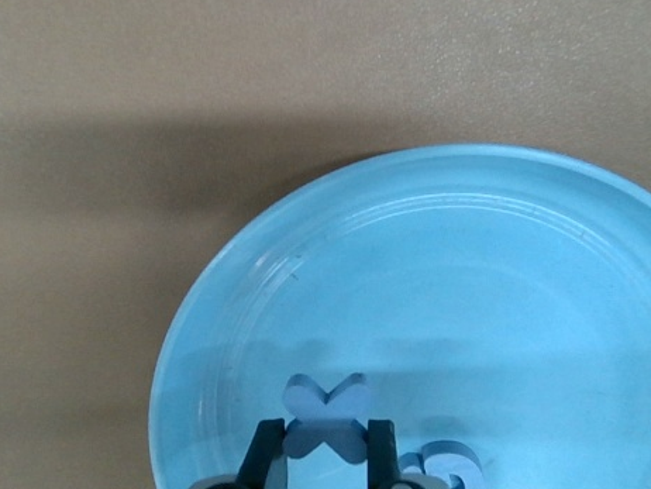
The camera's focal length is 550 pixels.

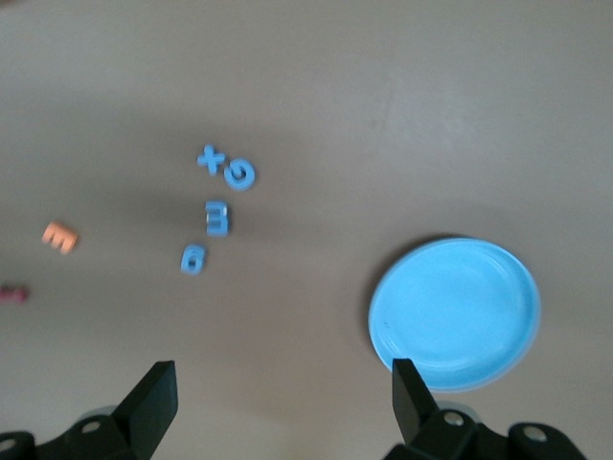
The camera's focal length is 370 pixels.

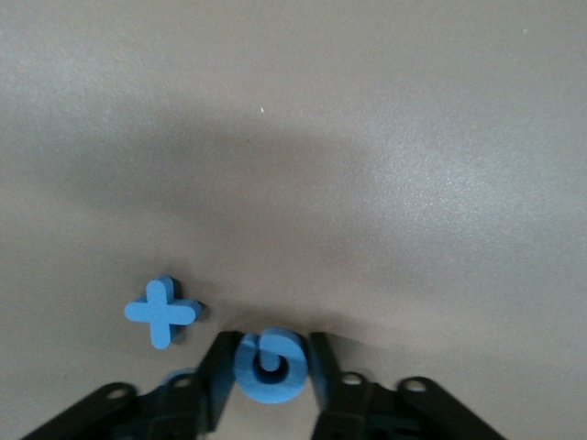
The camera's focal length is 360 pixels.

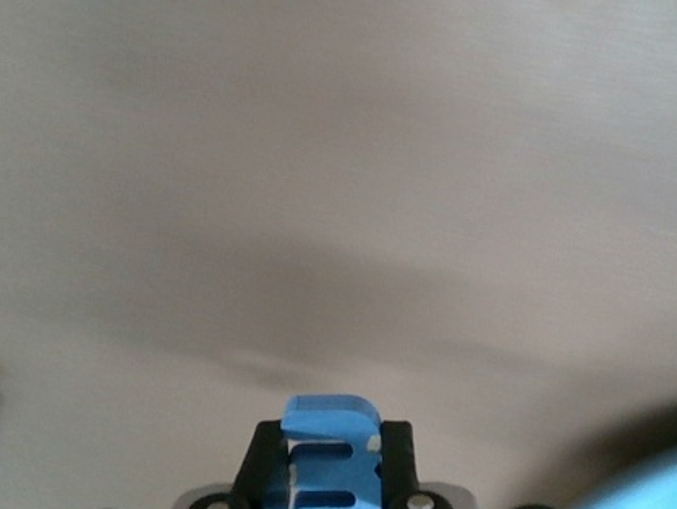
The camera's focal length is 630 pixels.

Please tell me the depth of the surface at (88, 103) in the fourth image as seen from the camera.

About 195 mm from the camera.

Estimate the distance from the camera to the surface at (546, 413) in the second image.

The depth is 495 mm.

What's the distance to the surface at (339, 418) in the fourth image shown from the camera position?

Looks like 145 mm.

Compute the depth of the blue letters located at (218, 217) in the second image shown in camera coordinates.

Estimated at 421 mm.

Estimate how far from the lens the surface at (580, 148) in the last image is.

Its depth is about 184 mm.

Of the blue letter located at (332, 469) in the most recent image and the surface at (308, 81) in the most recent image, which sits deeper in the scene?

The surface at (308, 81) in the most recent image sits farther back.

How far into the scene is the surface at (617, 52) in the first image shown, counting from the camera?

160 mm or so.

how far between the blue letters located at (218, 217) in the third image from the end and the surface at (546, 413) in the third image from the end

Estimated: 503 mm.

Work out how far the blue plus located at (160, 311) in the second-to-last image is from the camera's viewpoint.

The depth is 147 mm.

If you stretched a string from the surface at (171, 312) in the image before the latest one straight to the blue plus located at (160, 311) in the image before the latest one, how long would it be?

~5 mm

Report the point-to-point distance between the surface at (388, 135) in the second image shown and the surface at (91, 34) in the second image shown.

About 325 mm.

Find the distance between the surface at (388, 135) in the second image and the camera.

About 401 mm from the camera.

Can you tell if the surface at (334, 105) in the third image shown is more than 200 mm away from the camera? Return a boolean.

false

